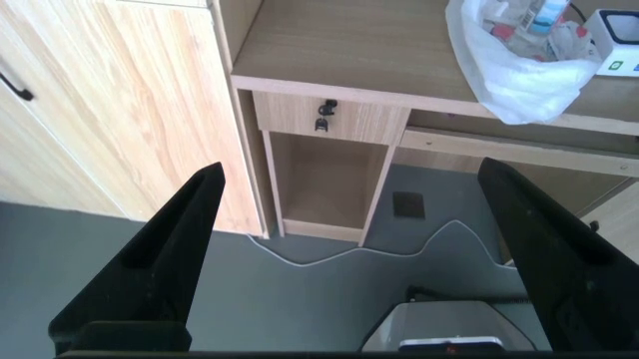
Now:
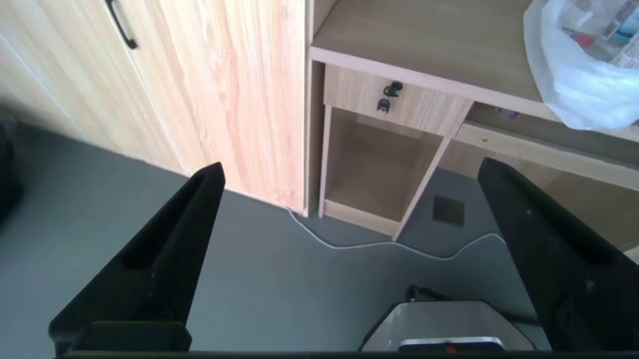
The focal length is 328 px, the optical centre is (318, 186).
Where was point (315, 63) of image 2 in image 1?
[240, 91]
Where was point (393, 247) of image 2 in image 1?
[362, 253]
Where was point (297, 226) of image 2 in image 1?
[260, 251]
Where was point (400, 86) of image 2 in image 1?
[335, 103]
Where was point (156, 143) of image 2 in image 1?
[86, 192]
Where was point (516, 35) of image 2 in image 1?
[442, 33]
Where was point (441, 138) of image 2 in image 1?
[386, 146]
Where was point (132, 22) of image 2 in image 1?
[19, 72]
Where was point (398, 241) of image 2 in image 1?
[365, 246]
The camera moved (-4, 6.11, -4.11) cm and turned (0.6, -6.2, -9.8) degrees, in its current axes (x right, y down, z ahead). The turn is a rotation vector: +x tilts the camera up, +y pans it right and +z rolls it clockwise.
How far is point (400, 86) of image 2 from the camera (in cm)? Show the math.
Same point in image 1: (335, 103)
Lens distortion: small
Corrected for the turn = (335, 103) rotated by (-0.6, 6.2, 9.8) degrees = (385, 113)
Disparity in y = 113 − 86 = 27 px
Pixels from centre = 113 − 186 = -73 px
Depth = (focal length × move down − pixels from centre × move ahead) / disparity = (328 × 6.11 − (-73) × (-4.11)) / 27 = (2004.08 − 300.03) / 27 = 1704.05 / 27 = 63.1 cm
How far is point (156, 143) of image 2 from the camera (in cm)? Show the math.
Same point in image 1: (86, 192)
Lens distortion: small
Corrected for the turn = (86, 192) rotated by (-0.6, 6.2, 9.8) degrees = (137, 161)
Disparity in x = 137 − 156 = -19 px
Pixels from centre = 137 − 318 = -181 px
Depth = (focal length × move right − pixels from centre × move ahead) / disparity = (328 × (-4) − (-181) × (-4.11)) / (-19) = (-1312 − 743.91) / (-19) = -2055.91 / (-19) = 108.2 cm
